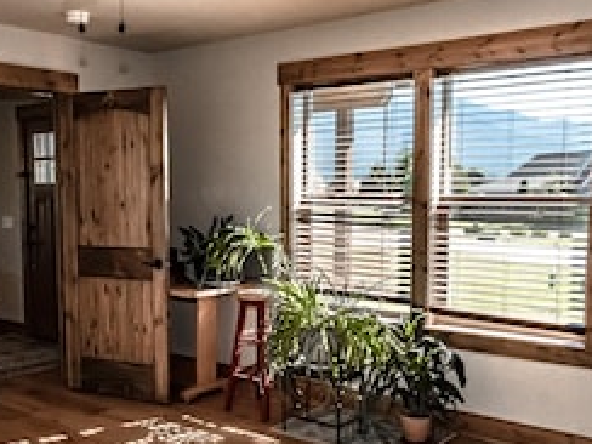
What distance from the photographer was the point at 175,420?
4.21 m

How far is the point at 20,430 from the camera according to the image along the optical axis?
401cm

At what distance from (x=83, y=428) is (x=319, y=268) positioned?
6.04 feet

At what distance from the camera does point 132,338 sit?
182 inches

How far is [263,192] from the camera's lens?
4.93 m

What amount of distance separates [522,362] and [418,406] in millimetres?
627

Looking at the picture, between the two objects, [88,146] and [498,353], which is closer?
[498,353]

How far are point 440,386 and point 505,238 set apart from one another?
0.92 m

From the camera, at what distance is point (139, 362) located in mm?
4588

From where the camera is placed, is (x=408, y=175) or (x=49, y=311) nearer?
(x=408, y=175)

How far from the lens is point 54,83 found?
15.8ft

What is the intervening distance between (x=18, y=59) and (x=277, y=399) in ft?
9.50

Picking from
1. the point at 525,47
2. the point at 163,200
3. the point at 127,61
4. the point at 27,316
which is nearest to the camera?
the point at 525,47

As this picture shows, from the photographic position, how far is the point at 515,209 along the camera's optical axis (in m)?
3.88

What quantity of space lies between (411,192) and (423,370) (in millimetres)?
1087

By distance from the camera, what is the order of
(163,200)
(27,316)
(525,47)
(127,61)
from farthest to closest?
(27,316) → (127,61) → (163,200) → (525,47)

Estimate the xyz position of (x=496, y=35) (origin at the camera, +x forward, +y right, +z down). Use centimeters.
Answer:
(387, 109, -102)

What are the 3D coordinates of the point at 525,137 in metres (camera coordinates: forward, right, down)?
(3.84, 1.25, -0.46)

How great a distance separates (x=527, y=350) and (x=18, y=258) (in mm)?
4887

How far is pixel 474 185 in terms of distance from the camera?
402 centimetres

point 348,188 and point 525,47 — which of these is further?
point 348,188

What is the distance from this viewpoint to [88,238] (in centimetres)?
481

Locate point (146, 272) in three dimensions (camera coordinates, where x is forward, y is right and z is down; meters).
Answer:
(4.56, -1.01, 0.35)
